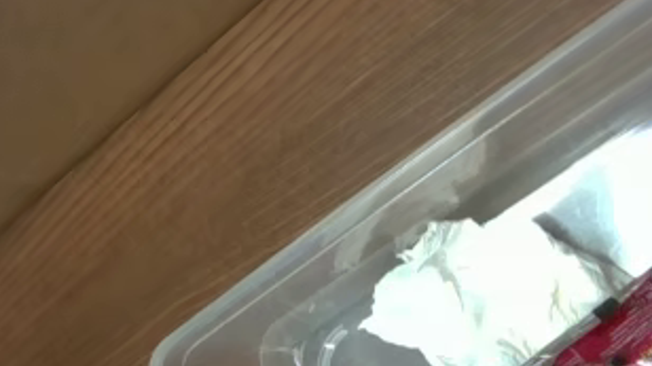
- What's the z-distance of the point at (174, 221) from the camera? Roughly is fine.
- Approximately 437 mm.
- Is the point at (496, 104) more in the foreground than the point at (399, 62)?
- yep
- What is the distance between the camera and the point at (464, 331)? Roughly is fine.
- 296 mm from the camera.
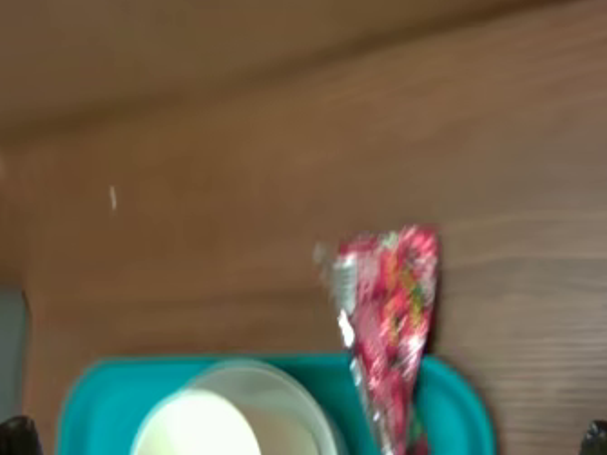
- What's the z-distance of the point at (144, 91) from the camera? Roughly is fine.
- Approximately 471 mm.
- Is the point at (209, 202) more in the foreground than the point at (414, 358)?
- nope
- What is the distance between the camera and the point at (374, 98)? Roughly is fine.
- 387 mm from the camera.
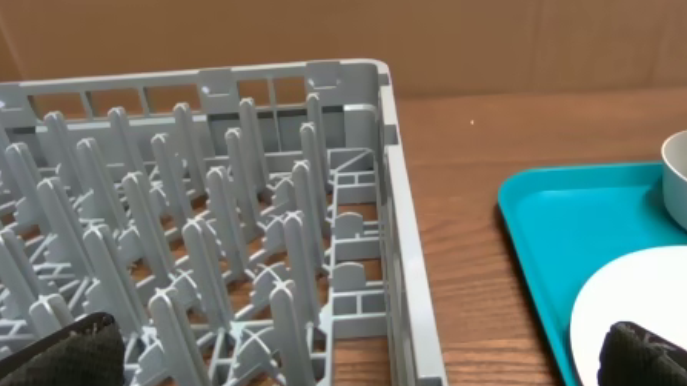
- What's the z-distance of the point at (686, 357) from the camera? Roughly is fine.
- Approximately 76 mm.
- Is the point at (491, 96) more in the foreground than the point at (480, 257)?
- nope
- What is the distance between the camera and the point at (589, 306)? Roughly is fine.
- 287 mm from the camera.
